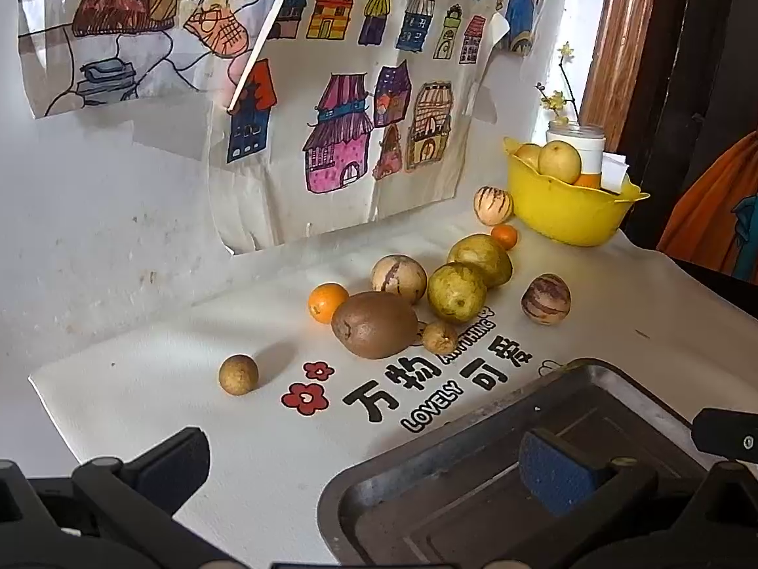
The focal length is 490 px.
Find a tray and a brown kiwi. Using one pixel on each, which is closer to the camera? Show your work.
Tray: pixel (445, 495), depth ≈ 27.4 cm
Brown kiwi: pixel (376, 325), depth ≈ 35.3 cm
Comparison: 27.4 < 35.3
Closer: tray
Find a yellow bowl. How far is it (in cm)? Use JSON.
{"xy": [580, 216], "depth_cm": 57.2}
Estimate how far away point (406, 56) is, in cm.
43.2
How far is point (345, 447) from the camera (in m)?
0.302
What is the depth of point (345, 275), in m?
0.470
